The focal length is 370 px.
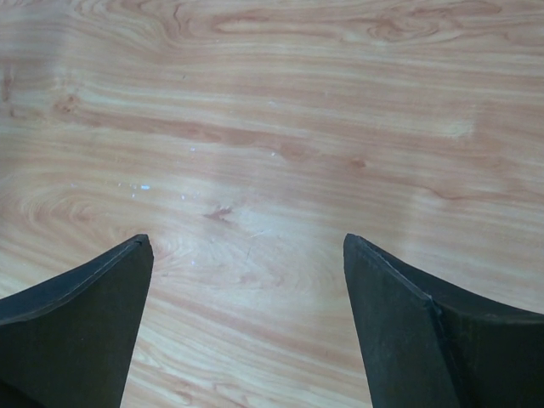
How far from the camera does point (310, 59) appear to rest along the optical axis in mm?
279

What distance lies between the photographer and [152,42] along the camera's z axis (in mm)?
318

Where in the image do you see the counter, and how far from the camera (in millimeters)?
(401, 102), 259 millimeters

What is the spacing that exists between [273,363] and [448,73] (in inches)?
9.28

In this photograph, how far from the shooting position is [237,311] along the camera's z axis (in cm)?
27.6

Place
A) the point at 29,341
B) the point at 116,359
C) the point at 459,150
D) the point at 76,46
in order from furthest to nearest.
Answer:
the point at 76,46 > the point at 459,150 > the point at 116,359 > the point at 29,341

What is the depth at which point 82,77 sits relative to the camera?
336 millimetres

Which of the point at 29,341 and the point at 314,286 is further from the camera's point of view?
the point at 314,286

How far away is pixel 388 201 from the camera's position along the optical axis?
0.837 ft

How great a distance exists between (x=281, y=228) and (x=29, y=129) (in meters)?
0.279

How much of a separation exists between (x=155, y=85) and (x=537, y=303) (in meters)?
0.320

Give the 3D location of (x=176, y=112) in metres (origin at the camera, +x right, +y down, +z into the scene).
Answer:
(-0.082, -0.078, 0.305)

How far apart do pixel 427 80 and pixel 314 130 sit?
82mm

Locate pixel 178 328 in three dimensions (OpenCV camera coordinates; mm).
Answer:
(-75, 100, 287)

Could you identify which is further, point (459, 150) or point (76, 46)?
point (76, 46)

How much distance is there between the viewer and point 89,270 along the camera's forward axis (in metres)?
0.101

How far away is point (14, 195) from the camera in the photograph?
346 millimetres

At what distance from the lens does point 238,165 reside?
0.286 meters
